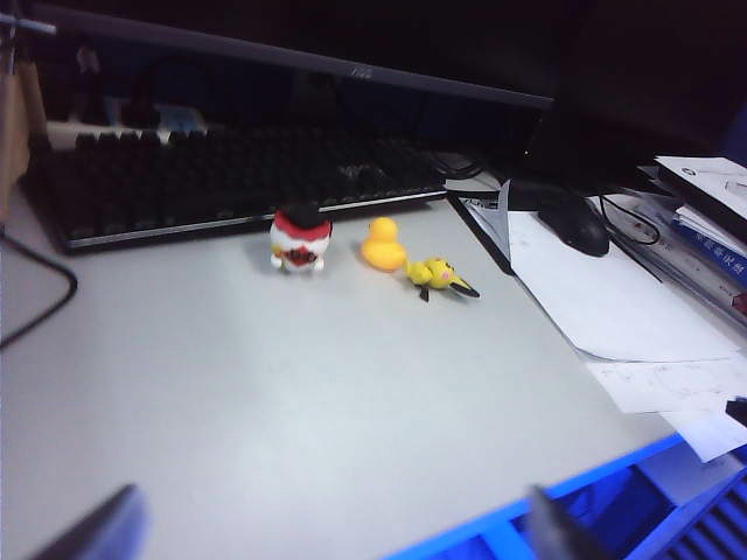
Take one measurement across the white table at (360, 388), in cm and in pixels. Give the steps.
Physical size ≈ 43.9 cm
Edge pixels: (10, 440), (576, 356)
Size in pixels = √((576 - 10)² + (440 - 356)²) = 572 px
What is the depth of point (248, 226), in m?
0.516
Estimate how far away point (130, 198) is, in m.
0.451
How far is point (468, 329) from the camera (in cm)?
48.9
